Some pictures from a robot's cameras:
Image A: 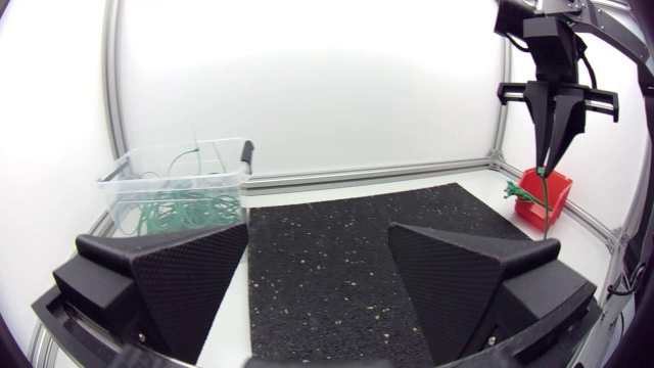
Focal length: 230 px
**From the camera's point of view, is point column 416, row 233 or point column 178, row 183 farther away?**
Point column 178, row 183.

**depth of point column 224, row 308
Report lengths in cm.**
About 26.8 centimetres.

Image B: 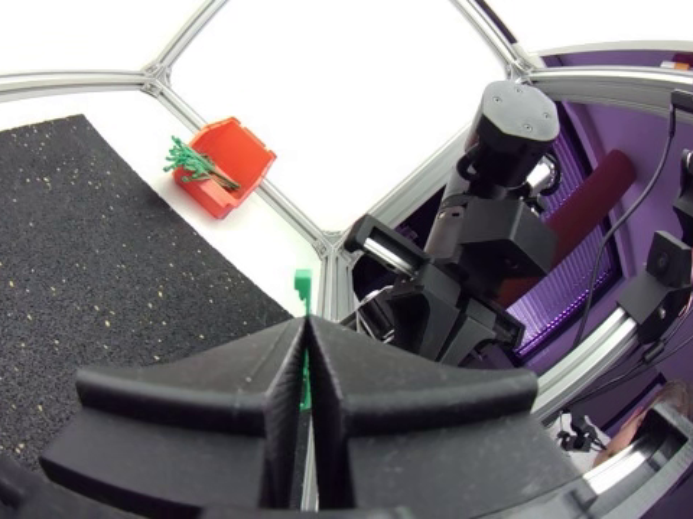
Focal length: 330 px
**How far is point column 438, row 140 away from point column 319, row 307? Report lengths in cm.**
About 52.7 centimetres.

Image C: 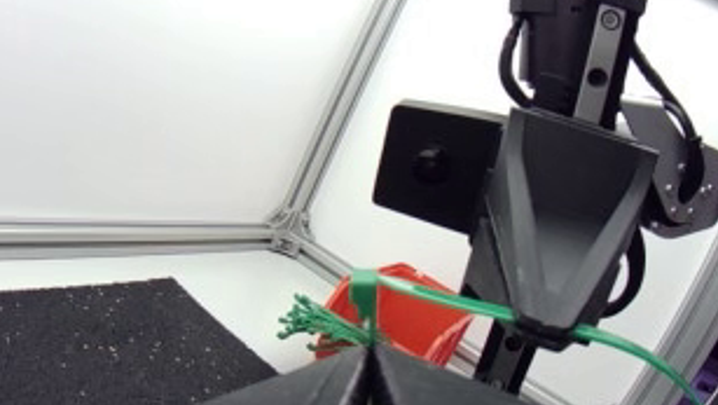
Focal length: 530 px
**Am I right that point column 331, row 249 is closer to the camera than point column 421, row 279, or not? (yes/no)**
No.

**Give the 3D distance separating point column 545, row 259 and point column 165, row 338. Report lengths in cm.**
About 50.8 centimetres.

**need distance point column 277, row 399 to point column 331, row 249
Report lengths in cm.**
About 94.7 centimetres.

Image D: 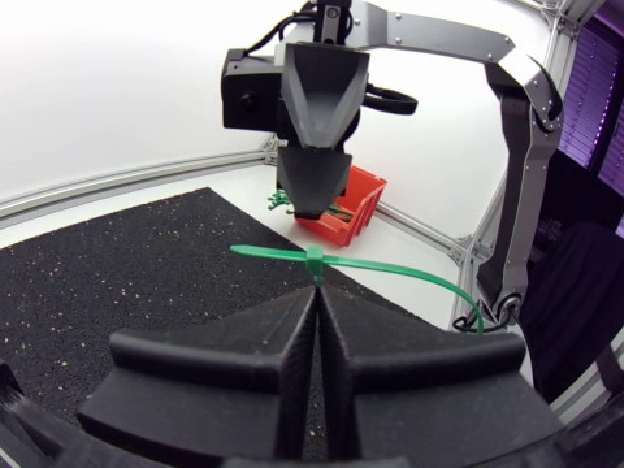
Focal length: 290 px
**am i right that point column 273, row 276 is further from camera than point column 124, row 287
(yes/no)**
Yes.

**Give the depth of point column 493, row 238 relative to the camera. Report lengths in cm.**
About 68.7 centimetres.

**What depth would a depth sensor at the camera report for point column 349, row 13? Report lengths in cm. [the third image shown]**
About 90.4 centimetres.

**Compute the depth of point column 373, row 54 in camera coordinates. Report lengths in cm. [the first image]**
About 56.1 centimetres.

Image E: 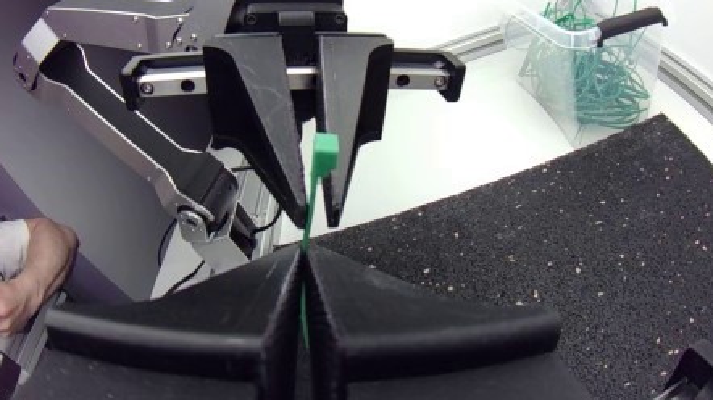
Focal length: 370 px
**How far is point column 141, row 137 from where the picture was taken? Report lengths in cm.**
About 37.0 centimetres.

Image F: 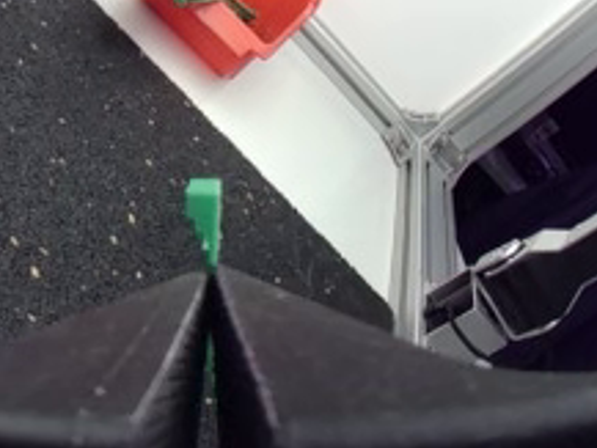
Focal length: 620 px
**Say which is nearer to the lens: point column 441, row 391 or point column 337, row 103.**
Point column 441, row 391.

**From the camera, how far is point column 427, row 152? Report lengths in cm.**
About 86.6 centimetres.

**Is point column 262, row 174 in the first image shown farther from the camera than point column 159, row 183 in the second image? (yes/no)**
Yes.

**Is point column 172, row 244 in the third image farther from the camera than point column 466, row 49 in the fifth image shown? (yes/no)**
Yes.

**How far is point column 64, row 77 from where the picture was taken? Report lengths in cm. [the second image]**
About 34.6 centimetres.

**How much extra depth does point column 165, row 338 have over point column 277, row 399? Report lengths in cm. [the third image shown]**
About 46.8 centimetres.

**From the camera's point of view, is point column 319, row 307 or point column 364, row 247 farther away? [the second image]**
Point column 319, row 307.

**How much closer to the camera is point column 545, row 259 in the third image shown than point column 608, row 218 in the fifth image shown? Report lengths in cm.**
21.1 centimetres.

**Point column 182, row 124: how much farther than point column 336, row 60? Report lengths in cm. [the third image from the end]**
About 49.1 centimetres.

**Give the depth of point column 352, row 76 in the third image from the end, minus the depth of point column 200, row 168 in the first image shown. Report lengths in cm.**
-27.9 centimetres.

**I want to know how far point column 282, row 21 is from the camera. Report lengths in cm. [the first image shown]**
About 47.8 centimetres.

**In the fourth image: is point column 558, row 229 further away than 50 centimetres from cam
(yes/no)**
Yes.

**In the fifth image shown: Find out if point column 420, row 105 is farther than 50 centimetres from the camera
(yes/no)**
Yes.

